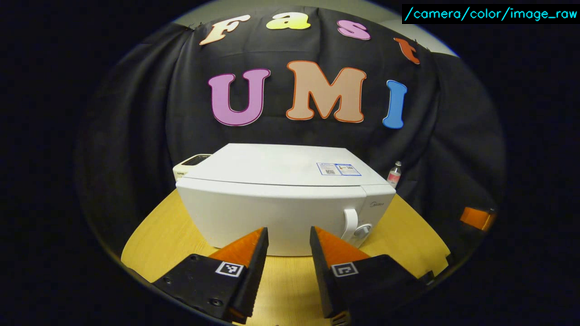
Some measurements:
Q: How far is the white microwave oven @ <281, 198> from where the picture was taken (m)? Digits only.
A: 0.197
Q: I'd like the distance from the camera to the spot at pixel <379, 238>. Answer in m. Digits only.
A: 0.340
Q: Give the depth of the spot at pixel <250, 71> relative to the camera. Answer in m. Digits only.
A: 0.491
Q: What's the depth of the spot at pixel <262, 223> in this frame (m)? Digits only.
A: 0.222
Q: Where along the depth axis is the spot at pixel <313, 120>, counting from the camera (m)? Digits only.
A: 0.579
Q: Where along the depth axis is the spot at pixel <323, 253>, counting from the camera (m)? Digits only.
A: 0.090
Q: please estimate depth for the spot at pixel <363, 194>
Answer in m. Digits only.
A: 0.200
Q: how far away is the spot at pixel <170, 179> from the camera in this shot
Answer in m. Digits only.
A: 0.650
